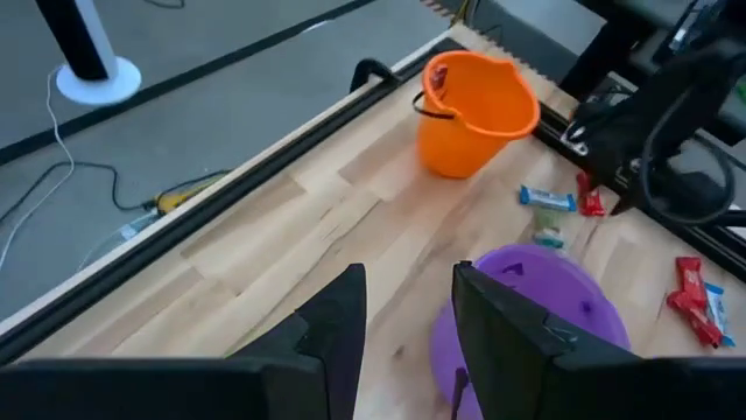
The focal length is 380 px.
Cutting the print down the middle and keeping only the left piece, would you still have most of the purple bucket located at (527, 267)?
no

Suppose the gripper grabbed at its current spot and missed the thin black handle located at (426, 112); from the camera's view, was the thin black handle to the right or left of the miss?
right

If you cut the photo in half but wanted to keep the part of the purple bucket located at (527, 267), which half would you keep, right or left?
right

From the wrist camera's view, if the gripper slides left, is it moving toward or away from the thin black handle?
away from

